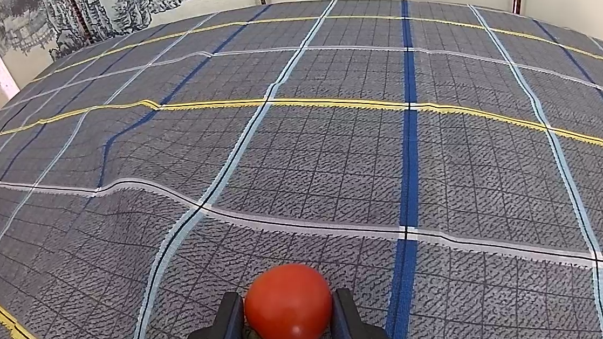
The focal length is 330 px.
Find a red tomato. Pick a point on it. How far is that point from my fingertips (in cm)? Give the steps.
Where the fingertips would meet: at (288, 308), depth ≈ 12.9 cm
Red tomato: at (289, 304), depth ≈ 10.5 cm
Ahead = object depth - fingertip depth = 10.5 - 12.9 = -2.4 cm
Right of the fingertips ≈ 0.0 cm
Down from the fingertips ≈ -0.8 cm
Straight-line distance = √(ahead² + right² + down²) = √((-2.4)² + 0.0² + (-0.8)²) = 2.5 cm
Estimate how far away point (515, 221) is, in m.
0.135
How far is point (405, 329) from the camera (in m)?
0.116
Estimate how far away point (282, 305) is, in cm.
10.6
